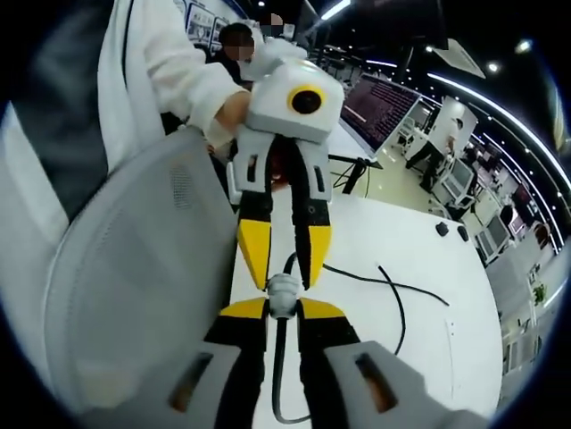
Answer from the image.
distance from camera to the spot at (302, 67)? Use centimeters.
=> Maybe 10.5cm.
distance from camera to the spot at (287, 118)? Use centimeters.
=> Maybe 13.9cm.
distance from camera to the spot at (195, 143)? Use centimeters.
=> Maybe 26.4cm.
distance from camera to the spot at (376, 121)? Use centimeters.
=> Maybe 46.3cm.
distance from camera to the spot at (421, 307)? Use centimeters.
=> Maybe 35.0cm.
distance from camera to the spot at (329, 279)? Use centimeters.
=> Maybe 36.9cm.
